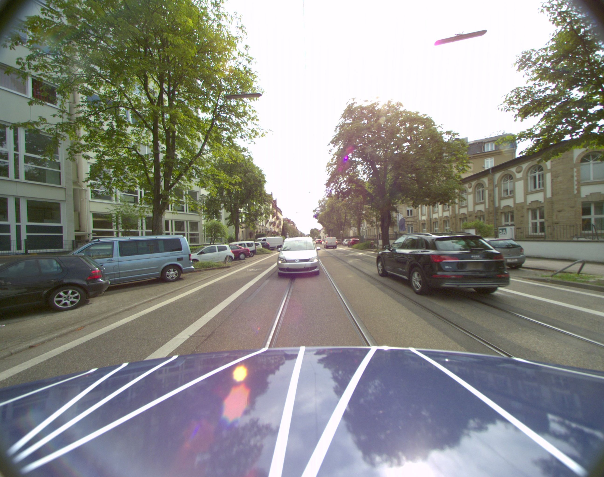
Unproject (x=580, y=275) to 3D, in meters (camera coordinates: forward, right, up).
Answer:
(7.78, 10.17, -1.27)

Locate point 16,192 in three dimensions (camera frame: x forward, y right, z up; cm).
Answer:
(1087, -1470, 245)

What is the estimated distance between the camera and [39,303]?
5020 millimetres

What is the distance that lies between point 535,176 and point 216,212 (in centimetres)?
2833

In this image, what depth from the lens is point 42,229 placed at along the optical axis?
1166 cm

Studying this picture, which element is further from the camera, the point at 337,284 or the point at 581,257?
the point at 581,257

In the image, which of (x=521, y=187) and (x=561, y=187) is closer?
(x=561, y=187)

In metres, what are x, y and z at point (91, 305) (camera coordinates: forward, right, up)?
(6.26, -6.25, -1.91)

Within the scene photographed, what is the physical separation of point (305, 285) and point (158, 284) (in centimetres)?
644

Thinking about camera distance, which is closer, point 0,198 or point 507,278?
point 507,278

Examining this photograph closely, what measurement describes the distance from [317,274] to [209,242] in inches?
1088

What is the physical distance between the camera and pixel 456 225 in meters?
26.7

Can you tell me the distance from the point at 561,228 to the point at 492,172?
26.0 ft

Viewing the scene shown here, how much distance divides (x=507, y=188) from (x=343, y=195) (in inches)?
622

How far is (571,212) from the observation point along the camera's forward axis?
15.3 m

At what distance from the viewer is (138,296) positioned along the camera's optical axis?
282 inches

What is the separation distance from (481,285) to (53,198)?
19.4m

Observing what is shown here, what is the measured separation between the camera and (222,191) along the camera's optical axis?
2042 centimetres

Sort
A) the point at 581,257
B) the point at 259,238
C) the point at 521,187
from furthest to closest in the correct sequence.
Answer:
1. the point at 259,238
2. the point at 521,187
3. the point at 581,257

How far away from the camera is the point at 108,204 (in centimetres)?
1717

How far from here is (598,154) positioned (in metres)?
6.87

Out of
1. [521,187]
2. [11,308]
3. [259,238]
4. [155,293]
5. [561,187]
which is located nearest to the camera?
[11,308]

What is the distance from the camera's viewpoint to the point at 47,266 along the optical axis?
5.28 m
